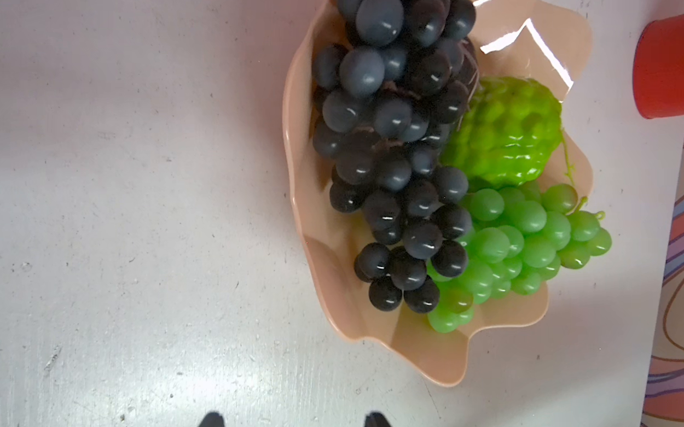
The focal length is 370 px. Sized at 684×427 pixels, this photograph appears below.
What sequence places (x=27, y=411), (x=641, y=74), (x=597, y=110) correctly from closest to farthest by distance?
(x=27, y=411)
(x=597, y=110)
(x=641, y=74)

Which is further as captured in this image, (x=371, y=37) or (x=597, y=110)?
(x=597, y=110)

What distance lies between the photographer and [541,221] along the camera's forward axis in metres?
0.229

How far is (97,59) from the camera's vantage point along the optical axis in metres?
0.160

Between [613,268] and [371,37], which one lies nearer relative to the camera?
[371,37]

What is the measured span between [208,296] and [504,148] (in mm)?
188

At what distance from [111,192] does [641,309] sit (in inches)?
26.57

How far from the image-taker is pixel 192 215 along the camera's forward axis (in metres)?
0.191

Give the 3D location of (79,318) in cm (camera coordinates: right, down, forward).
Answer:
(-12.9, 4.8, 16.2)

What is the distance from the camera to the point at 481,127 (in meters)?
0.232

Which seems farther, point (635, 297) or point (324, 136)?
point (635, 297)

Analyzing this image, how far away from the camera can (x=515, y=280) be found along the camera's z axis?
252 mm

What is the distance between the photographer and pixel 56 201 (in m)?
0.153

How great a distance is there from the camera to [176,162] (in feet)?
0.604

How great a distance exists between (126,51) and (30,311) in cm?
12.3

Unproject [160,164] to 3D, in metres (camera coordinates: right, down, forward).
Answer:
(-0.094, -0.023, 0.179)

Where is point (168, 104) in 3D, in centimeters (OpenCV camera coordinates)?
(-8.9, -5.2, 18.0)

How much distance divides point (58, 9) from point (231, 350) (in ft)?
0.598

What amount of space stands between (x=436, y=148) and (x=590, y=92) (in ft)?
1.049

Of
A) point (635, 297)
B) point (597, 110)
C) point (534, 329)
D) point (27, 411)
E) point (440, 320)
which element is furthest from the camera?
point (635, 297)

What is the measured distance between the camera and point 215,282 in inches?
7.96

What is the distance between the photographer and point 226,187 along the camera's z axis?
0.201 meters

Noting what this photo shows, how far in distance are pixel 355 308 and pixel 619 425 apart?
0.580m
